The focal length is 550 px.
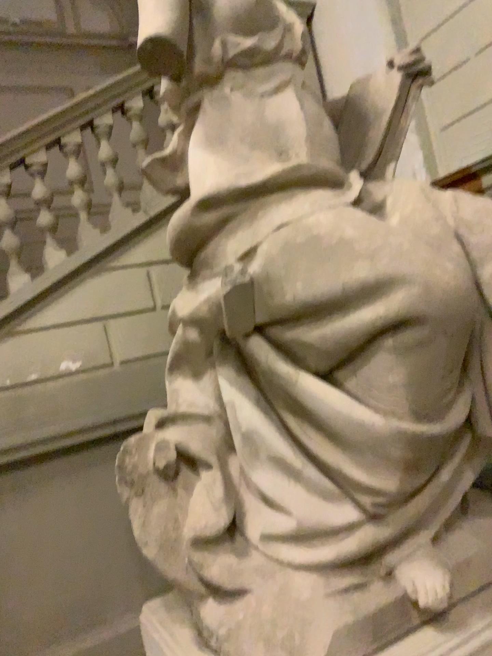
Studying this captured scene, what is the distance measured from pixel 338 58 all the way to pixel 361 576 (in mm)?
3725

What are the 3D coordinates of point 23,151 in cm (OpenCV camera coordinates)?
(-134, -102, 330)

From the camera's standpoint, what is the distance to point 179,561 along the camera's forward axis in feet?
6.32

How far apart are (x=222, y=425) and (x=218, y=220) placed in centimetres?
74

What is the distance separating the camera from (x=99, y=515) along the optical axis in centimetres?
291

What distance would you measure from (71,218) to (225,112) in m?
1.73

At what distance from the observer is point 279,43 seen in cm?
202

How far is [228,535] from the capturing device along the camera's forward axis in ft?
6.32

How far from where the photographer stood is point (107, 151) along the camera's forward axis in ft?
12.2

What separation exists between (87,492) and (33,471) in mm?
297

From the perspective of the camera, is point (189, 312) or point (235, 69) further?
point (235, 69)

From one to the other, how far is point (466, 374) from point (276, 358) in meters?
0.59

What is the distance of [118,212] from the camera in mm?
3480

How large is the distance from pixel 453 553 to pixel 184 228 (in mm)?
1506

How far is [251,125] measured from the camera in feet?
6.34

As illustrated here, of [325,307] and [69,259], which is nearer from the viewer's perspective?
[325,307]

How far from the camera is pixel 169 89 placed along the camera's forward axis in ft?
6.89

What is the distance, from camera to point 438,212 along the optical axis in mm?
1709

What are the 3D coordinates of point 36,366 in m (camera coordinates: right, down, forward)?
(-1.21, 0.26, 3.16)

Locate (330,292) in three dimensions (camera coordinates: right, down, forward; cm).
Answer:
(26, -9, 164)

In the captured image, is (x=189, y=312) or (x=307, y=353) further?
(x=189, y=312)

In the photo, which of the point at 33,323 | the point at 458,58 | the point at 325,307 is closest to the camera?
the point at 325,307

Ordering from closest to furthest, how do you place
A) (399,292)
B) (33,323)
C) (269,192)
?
1. (399,292)
2. (269,192)
3. (33,323)
